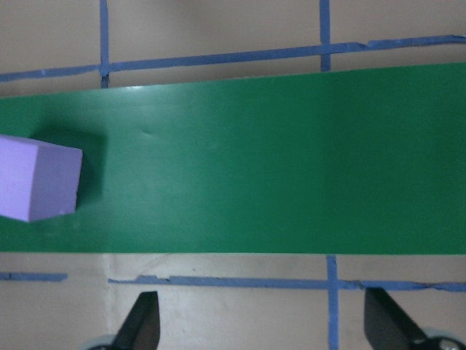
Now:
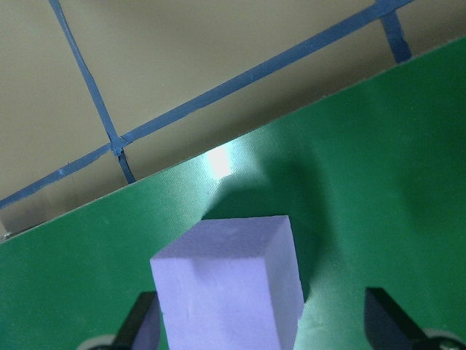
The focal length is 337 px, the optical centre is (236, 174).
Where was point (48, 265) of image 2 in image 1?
[16, 129]
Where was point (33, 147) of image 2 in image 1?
[25, 44]
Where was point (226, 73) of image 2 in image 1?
[212, 49]
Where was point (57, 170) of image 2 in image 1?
[40, 70]
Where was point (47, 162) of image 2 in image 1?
[34, 60]
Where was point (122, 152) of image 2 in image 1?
[107, 75]
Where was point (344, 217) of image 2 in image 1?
[259, 154]
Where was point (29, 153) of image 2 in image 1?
[19, 47]
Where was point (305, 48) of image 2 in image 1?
[270, 54]
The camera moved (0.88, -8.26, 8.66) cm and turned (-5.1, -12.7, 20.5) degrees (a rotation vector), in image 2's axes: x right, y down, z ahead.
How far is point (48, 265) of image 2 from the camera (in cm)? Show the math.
Same point in image 1: (16, 129)
Lens distortion: small
With the camera's turn undone = (16, 129) rotated by (5.1, 12.7, -20.5) degrees = (102, 165)
Shift in y = 165 - 265 = -100 px
Pixels from centre = 165 - 174 = -9 px
Depth = (focal length * move down - pixels from centre * move ahead) / shift = (337 * (-8.26) - (-9) * 8.66) / (-100) = (-2783.62 - (-77.94)) / (-100) = -2705.68 / (-100) = 27.1 cm
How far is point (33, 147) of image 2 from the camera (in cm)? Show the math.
Same point in image 1: (25, 44)
Lens distortion: small
With the camera's turn undone = (25, 44) rotated by (5.1, 12.7, -20.5) degrees = (80, 90)
Shift in y = 90 - 147 = -57 px
Pixels from centre = 90 - 174 = -84 px
Depth = (focal length * move down - pixels from centre * move ahead) / shift = (337 * (-8.26) - (-84) * 8.66) / (-57) = (-2783.62 - (-727.44)) / (-57) = -2056.18 / (-57) = 36.1 cm
